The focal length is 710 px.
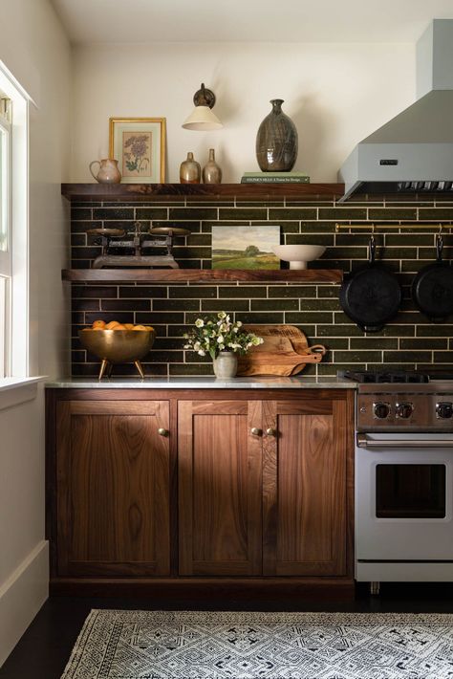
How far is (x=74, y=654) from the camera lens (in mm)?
2500

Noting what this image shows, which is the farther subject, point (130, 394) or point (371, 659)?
point (130, 394)

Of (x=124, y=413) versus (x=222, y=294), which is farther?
(x=222, y=294)

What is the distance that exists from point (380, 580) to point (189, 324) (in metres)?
1.54

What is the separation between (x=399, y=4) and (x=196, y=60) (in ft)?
3.44

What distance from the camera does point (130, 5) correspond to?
3.21m

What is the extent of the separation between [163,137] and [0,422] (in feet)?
5.97

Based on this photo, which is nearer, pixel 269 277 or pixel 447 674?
pixel 447 674

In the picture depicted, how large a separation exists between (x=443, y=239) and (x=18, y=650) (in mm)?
2732

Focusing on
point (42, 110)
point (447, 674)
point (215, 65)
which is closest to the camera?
point (447, 674)

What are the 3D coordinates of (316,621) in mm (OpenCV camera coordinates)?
(361, 1125, 2836)

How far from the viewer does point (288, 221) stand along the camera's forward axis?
3.68m

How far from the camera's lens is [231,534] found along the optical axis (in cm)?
310

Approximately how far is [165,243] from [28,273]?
0.84 metres

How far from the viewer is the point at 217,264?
3.63 metres

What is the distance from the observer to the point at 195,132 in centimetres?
367

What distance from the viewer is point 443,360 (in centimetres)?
369

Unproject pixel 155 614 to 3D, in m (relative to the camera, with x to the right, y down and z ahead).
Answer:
(-0.29, 1.12, 2.89)

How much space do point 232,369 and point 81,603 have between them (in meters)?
1.23

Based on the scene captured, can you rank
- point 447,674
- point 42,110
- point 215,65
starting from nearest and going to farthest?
point 447,674
point 42,110
point 215,65

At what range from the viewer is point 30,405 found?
113 inches

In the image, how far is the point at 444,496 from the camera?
122 inches

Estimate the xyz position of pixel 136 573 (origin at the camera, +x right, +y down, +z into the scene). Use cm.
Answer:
(-39, 102, 310)
